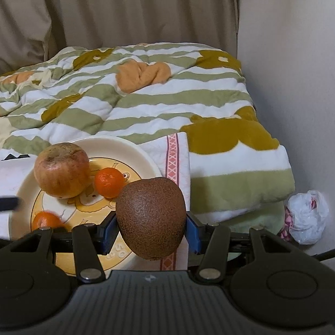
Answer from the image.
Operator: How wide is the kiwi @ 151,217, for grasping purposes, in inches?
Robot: 1.7 in
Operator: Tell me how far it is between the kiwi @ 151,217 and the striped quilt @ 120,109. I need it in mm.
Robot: 627 mm
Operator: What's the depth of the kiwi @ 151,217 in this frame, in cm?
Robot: 11.8 cm
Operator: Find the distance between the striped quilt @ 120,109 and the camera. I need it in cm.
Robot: 69.0 cm
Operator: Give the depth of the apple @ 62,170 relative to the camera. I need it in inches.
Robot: 8.3 in
